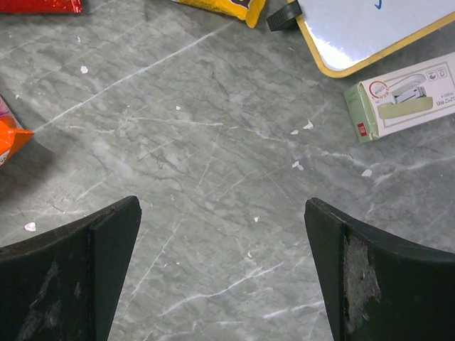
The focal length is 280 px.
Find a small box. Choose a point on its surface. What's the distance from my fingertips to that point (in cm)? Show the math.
Where the fingertips would meet: at (227, 200), depth ≈ 14.9 cm
Small box: at (392, 102), depth ≈ 24.8 cm
Forward = object depth − fingertip depth = 24.8 − 14.9 = 9.9 cm
Right of the fingertips ≈ 14.6 cm
Down from the fingertips ≈ -7.6 cm
Distance = √(forward² + right² + down²) = √(9.9² + 14.6² + (-7.6)²) = 19.2 cm
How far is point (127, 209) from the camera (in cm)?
12.9
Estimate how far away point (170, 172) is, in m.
0.27
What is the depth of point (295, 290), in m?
0.28
